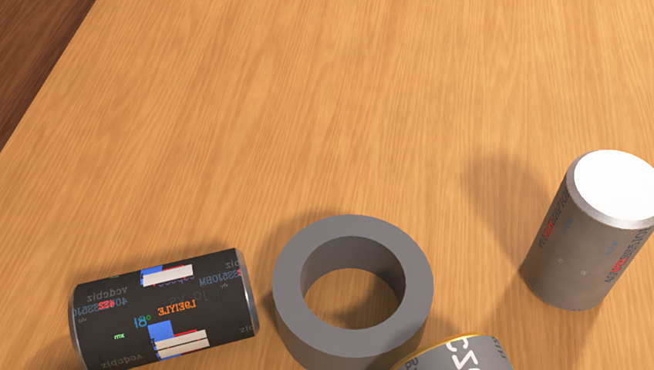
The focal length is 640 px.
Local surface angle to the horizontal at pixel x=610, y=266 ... 90 degrees
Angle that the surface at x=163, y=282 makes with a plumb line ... 83 degrees
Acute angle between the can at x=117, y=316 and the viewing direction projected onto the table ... 74 degrees
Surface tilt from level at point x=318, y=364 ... 90 degrees
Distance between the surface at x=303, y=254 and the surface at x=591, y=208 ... 20.0 centimeters
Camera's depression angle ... 52 degrees
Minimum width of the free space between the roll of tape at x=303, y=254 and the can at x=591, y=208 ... 8.5 centimeters
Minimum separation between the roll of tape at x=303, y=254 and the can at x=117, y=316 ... 1.3 centimeters
